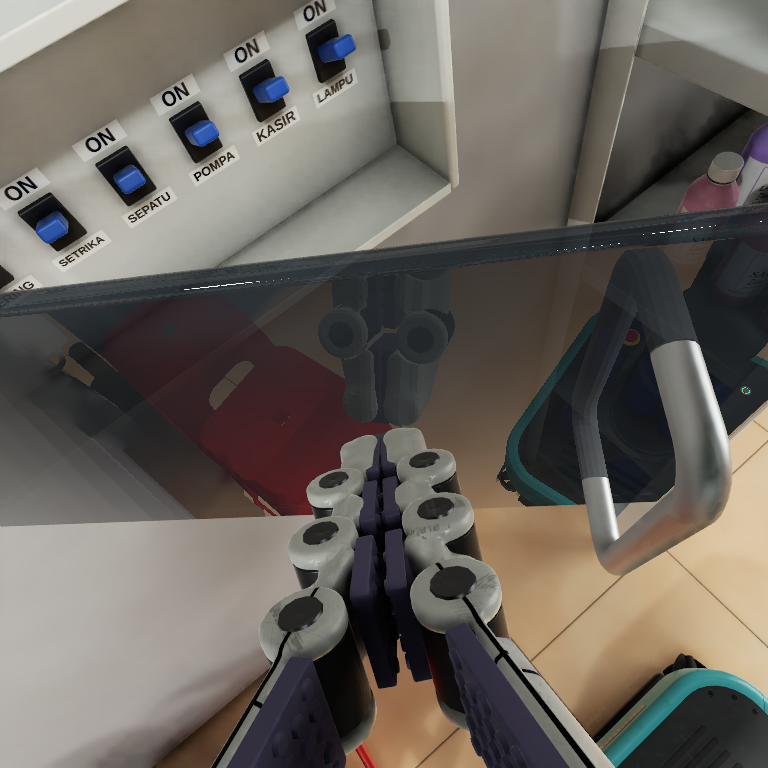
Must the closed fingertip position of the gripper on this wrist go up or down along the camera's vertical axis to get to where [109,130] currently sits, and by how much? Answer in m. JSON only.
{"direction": "up", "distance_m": 0.149}

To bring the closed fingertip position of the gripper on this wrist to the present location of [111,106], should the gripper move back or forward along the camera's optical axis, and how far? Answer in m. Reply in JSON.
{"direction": "forward", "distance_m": 0.095}

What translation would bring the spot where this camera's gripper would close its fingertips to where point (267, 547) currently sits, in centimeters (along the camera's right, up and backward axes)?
(-17.3, -21.1, -62.8)

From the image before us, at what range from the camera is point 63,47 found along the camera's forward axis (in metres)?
0.216

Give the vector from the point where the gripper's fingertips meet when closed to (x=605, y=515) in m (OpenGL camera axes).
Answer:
(0.081, -0.019, -0.049)

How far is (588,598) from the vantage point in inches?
48.66

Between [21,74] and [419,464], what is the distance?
0.755ft

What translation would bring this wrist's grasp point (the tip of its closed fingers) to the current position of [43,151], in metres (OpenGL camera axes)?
(-0.155, 0.135, -0.090)

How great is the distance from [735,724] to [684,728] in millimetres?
83

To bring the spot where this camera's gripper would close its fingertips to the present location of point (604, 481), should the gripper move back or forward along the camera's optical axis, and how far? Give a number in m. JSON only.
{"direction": "forward", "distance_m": 0.055}

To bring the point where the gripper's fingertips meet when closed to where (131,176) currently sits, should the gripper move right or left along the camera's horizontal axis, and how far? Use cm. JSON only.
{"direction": "left", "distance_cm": 11.9}

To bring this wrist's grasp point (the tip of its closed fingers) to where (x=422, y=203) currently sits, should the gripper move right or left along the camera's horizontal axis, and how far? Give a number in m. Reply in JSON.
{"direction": "right", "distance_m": 0.023}

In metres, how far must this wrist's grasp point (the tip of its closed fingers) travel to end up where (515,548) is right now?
1.271

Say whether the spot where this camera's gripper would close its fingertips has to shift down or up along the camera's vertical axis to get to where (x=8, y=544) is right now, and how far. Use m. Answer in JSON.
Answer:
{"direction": "down", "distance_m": 0.103}

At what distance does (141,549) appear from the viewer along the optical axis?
22.33 inches

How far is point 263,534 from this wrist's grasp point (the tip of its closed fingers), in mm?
638

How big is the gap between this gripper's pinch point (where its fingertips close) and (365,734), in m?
0.065

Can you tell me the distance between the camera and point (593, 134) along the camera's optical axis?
0.533 metres

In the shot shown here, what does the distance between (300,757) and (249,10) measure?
0.965 feet

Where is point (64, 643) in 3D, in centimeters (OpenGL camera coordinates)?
(-36.6, -29.7, -60.1)
